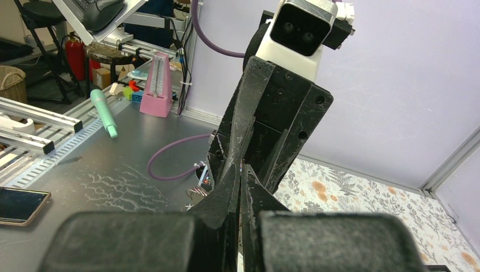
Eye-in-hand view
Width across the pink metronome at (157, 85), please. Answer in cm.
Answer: 8.0 centimetres
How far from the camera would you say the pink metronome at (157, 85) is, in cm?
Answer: 80.3 centimetres
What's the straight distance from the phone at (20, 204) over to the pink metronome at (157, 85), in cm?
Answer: 47.5 centimetres
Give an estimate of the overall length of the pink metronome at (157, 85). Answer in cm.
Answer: 20.4 centimetres
